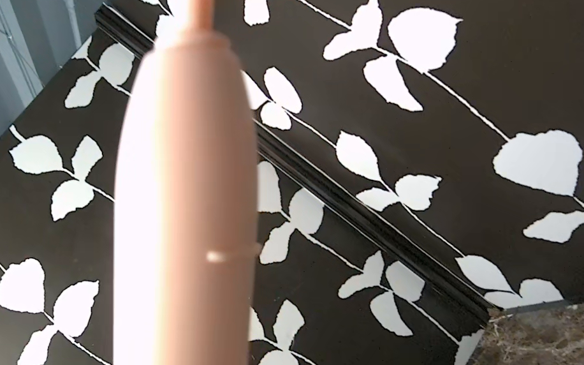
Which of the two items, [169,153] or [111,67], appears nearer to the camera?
[169,153]

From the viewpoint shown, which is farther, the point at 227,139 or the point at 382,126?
the point at 382,126

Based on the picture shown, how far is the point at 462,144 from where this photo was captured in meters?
0.689

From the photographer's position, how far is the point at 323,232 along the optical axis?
0.878m

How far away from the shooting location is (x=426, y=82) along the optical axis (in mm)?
649

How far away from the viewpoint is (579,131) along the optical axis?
1.963ft

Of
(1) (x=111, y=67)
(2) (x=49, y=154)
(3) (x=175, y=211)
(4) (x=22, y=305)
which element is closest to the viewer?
(3) (x=175, y=211)

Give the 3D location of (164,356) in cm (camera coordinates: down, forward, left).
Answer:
(2.3, 5.7, 1.8)

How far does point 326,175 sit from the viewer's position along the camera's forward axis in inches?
35.22

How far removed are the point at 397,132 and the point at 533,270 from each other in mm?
296

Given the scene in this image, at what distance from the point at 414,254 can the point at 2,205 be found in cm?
78.1

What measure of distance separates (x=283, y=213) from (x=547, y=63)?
0.436 metres

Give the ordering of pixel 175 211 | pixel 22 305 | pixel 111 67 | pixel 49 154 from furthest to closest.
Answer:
pixel 111 67 > pixel 49 154 > pixel 22 305 > pixel 175 211

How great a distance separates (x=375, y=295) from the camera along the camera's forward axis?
0.866 m

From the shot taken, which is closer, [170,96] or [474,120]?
[170,96]

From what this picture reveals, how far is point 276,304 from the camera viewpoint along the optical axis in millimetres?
799

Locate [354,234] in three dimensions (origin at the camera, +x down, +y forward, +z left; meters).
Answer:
(0.100, 0.896, -0.111)

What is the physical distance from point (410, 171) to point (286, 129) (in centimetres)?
22.5

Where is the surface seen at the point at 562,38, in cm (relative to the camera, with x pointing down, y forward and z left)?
(-12.1, 54.4, -24.9)

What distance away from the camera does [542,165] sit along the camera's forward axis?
0.648 m

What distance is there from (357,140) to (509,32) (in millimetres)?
261

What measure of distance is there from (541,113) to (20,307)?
2.564ft

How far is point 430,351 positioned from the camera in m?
0.861
